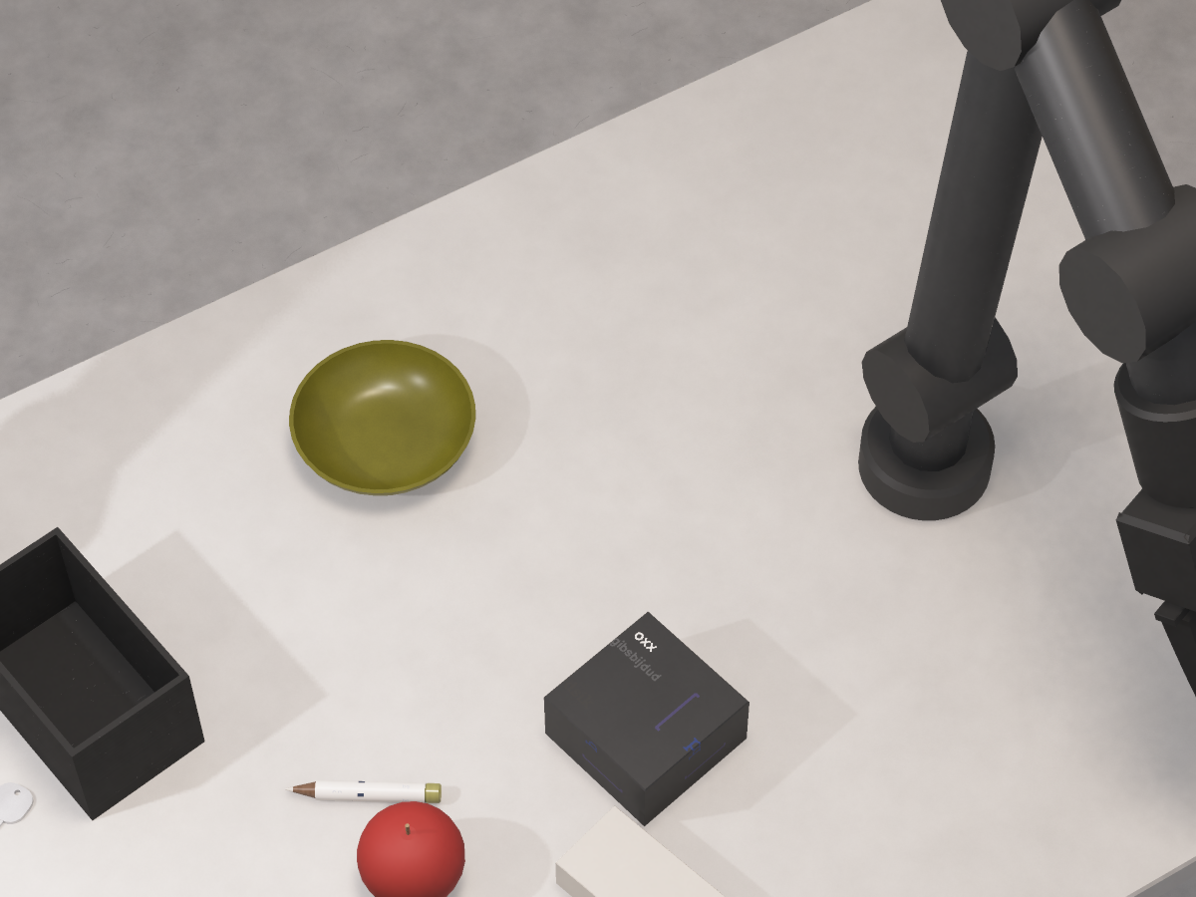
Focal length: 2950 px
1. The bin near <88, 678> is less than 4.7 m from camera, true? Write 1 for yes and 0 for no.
1
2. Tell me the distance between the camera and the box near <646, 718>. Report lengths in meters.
The distance between the lens and the box near <646, 718> is 1.82 m.
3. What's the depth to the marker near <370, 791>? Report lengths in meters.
The photo places the marker near <370, 791> at a depth of 1.84 m.
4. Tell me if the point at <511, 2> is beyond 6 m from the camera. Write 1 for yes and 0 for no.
0
